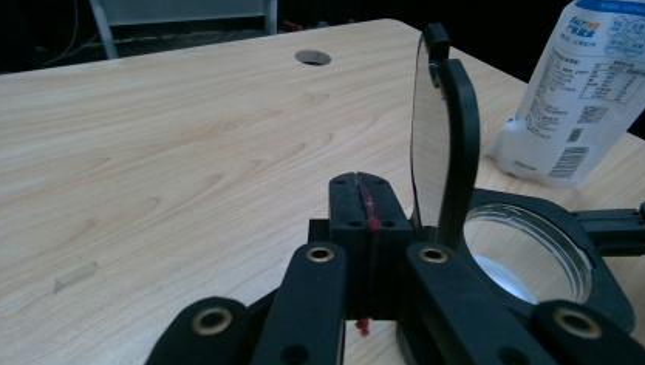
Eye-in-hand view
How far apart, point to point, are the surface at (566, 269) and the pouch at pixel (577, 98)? 16.9 cm
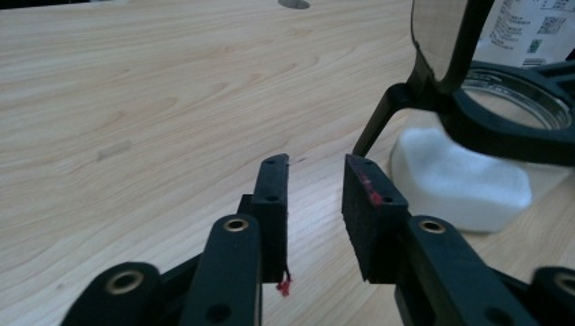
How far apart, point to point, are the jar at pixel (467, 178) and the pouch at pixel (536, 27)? 21.5 cm
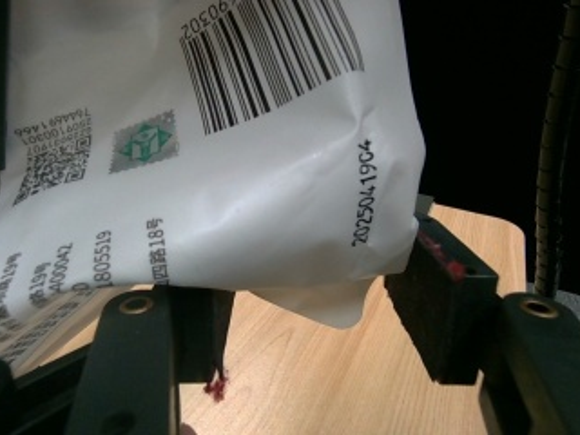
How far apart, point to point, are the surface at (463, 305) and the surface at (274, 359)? 17.1 cm
